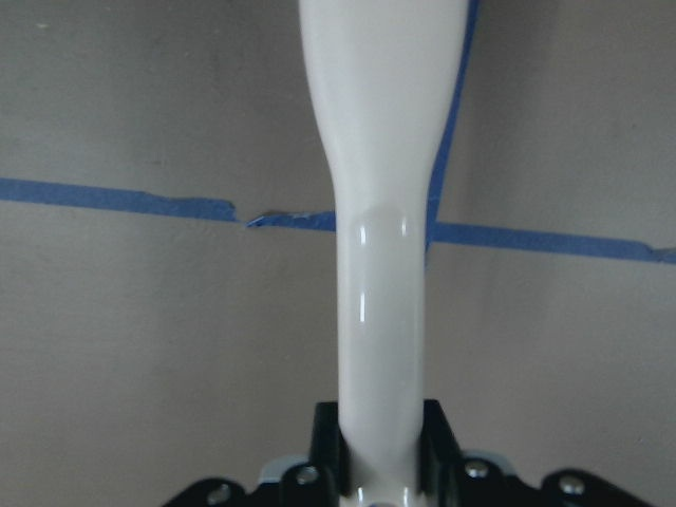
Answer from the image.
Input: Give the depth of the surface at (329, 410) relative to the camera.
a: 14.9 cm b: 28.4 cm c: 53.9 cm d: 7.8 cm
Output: a
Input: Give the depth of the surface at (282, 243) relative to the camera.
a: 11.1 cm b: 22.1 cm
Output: b
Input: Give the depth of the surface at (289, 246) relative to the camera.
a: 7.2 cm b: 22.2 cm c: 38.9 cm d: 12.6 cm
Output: b
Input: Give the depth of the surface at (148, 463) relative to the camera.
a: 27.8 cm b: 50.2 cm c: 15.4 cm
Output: a
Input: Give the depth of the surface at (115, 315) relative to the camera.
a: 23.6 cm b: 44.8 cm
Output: a
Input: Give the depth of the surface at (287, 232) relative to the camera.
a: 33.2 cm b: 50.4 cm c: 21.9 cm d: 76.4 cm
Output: c
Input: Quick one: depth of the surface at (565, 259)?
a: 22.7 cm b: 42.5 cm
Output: a
